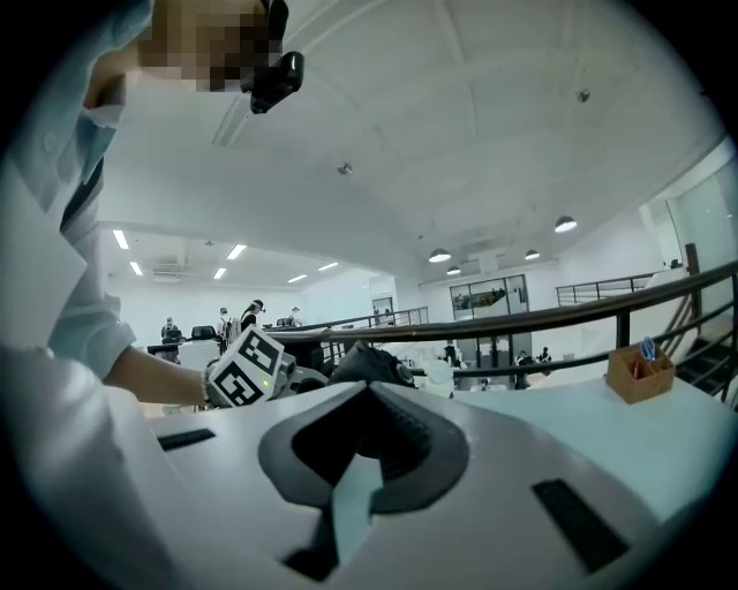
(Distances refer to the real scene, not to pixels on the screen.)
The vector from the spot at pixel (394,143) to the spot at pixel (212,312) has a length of 22.7 feet.
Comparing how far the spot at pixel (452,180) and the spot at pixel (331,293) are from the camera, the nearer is the spot at pixel (452,180).
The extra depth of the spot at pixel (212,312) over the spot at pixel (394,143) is 7.9 feet.
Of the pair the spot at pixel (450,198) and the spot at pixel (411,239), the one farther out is the spot at pixel (411,239).
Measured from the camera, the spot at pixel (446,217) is 14.5 feet away.
